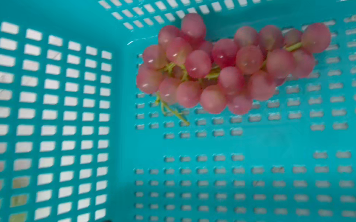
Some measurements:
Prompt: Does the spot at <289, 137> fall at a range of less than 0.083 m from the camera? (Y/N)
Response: N

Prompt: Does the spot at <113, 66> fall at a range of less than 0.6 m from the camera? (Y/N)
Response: Y

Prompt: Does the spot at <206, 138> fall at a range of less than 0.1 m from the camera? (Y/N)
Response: N

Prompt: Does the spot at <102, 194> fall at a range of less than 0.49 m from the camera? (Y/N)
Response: Y

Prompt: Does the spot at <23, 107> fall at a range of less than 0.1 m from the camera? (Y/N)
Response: N

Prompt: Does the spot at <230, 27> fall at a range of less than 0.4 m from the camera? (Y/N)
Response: Y

